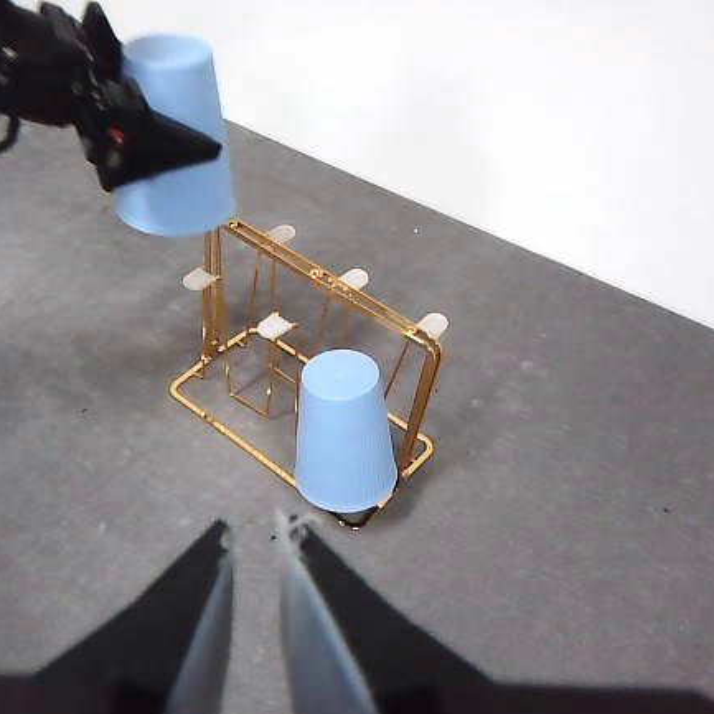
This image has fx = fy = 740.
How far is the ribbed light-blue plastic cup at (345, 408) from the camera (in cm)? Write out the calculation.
True size ≈ 12.7 cm
Opposite edges: (345, 350), (345, 512)
Size in pixels = 512 - 350 = 162 px
Distance = focal length × true size / size in pixels = 740 × 12.7 / 162 = 58.0 cm
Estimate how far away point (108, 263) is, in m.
0.82
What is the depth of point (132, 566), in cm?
57.7
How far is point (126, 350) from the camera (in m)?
0.73
